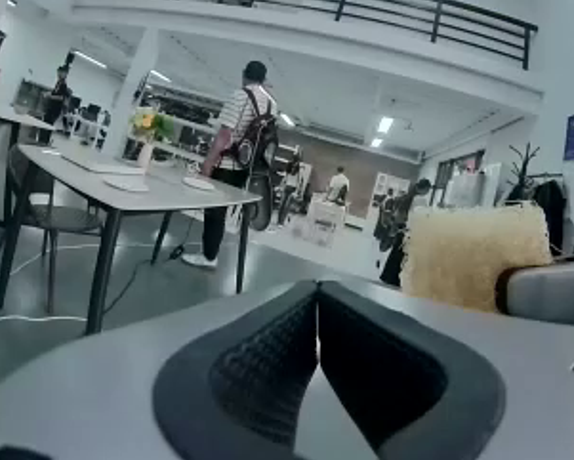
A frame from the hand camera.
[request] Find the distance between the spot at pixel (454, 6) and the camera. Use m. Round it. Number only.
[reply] 2.6
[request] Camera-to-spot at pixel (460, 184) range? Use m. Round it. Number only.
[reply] 3.6
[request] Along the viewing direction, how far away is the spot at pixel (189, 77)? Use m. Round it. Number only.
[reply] 4.4
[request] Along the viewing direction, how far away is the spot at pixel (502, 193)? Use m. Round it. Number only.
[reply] 2.8
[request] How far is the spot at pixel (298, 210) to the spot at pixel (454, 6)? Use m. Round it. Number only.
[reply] 4.3
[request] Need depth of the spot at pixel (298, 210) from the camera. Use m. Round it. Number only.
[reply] 5.5
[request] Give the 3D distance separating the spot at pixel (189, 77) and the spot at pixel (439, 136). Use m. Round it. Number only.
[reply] 4.7
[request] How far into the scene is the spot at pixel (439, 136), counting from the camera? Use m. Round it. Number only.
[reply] 4.7
